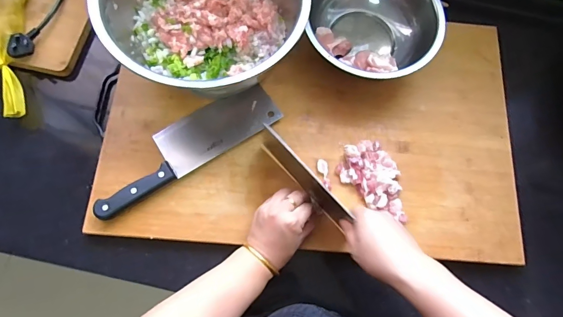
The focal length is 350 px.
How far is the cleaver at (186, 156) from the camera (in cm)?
50.0
